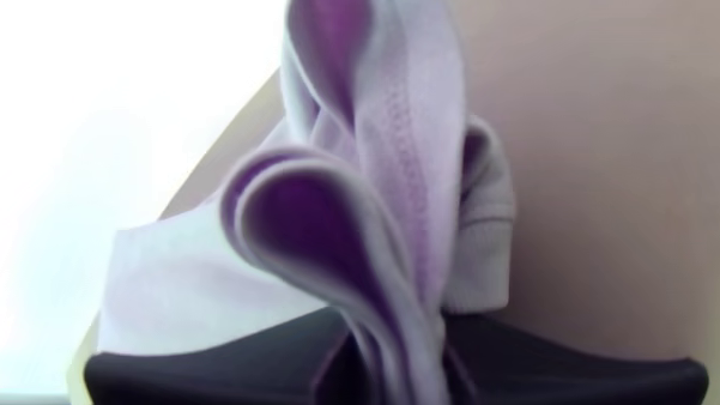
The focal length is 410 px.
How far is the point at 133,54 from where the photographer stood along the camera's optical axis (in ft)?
0.648

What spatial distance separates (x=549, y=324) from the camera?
0.339 feet

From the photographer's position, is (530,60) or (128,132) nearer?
(530,60)

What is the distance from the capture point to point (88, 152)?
0.804ft

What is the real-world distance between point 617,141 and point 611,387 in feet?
0.275

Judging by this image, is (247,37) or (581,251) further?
(247,37)

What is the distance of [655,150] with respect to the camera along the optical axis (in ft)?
0.290

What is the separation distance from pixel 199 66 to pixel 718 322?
0.862 feet

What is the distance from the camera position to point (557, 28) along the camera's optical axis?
0.360ft

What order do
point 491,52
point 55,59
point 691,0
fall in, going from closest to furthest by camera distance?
point 691,0, point 491,52, point 55,59

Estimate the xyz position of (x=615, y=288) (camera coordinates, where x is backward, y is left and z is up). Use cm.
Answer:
(-9.2, -6.7, -2.3)

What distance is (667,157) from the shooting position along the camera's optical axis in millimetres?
86

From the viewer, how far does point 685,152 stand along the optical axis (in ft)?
0.271

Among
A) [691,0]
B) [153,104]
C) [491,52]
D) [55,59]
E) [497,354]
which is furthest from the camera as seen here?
[153,104]

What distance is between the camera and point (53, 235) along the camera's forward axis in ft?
1.003

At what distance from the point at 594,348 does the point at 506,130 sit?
0.230ft

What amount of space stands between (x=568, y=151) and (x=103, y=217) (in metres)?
0.352

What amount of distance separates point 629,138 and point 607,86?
1.7 centimetres

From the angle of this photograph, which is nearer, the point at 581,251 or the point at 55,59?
the point at 581,251

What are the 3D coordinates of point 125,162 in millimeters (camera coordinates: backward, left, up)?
(-266, 173, 28)

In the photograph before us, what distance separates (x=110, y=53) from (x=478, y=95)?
19.6 centimetres

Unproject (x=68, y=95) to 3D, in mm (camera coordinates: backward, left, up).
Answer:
(-200, 180, 64)

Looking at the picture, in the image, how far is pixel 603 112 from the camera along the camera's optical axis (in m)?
0.099
